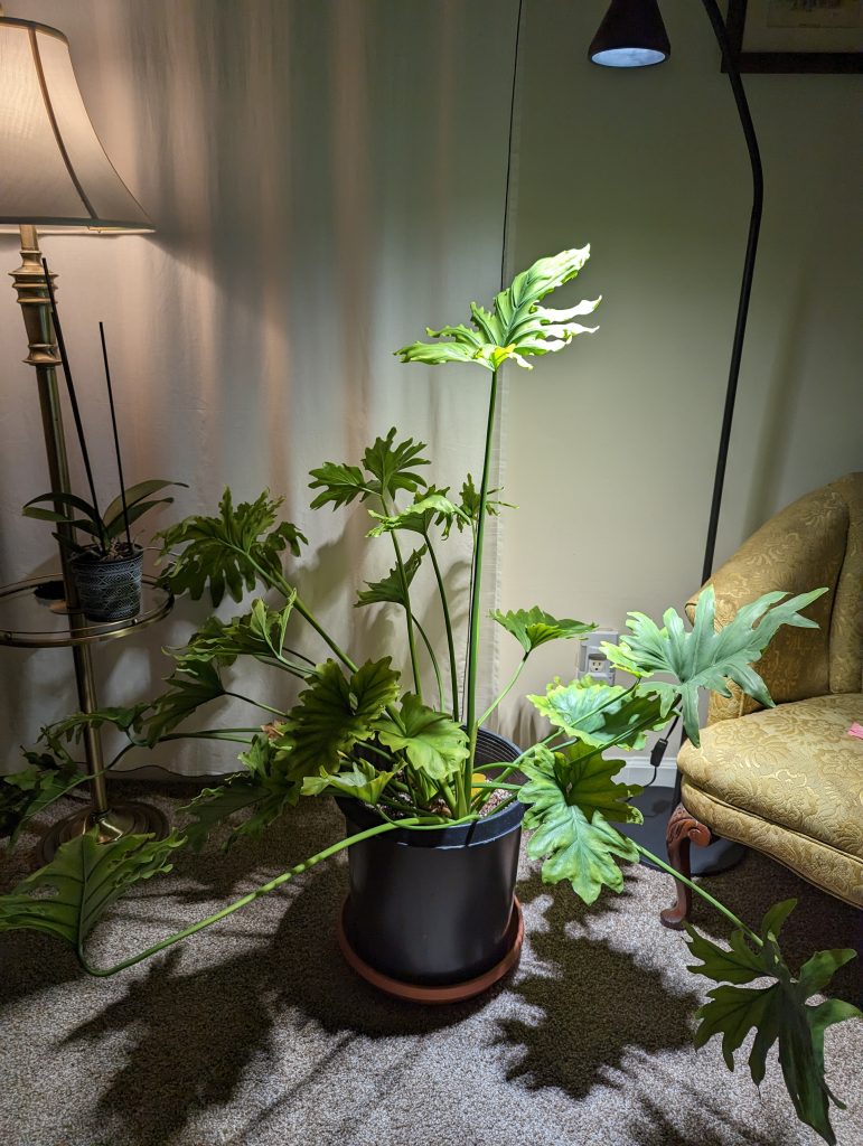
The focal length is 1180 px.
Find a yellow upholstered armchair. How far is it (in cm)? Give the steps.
Position in the image: (810, 714)
Edges: (679, 923), (824, 487)
Size in the image = sqrt((824 - 679)^2 + (923 - 487)^2) = 459 px
Real size: about 81.6 cm
Distance = focal length * real size / size in the image = 1180 * 81.6 / 459 = 209.8 cm
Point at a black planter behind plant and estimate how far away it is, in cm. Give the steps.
Position in the image: (435, 891)
Edges: (385, 973), (518, 751)
Size in the image = sqrt((518 - 385)^2 + (973 - 751)^2) = 259 px
Real size: about 42.9 cm
Distance = focal length * real size / size in the image = 1180 * 42.9 / 259 = 195.5 cm
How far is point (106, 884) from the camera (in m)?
1.589
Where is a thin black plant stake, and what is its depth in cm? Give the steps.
Position in the image: (69, 385)
Edges: (43, 256), (100, 520)
Size in the image = sqrt((100 - 43)^2 + (520 - 256)^2) = 270 px
Real size: about 46.2 cm
Distance = focal length * real size / size in the image = 1180 * 46.2 / 270 = 201.9 cm
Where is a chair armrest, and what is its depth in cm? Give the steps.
Position in the image: (789, 571)
Edges: (753, 711), (813, 492)
Size in the image = sqrt((813 - 753)^2 + (711 - 492)^2) = 227 px
Real size: about 42.4 cm
Distance = focal length * real size / size in the image = 1180 * 42.4 / 227 = 220.4 cm
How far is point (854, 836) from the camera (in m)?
1.852
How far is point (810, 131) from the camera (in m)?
2.235
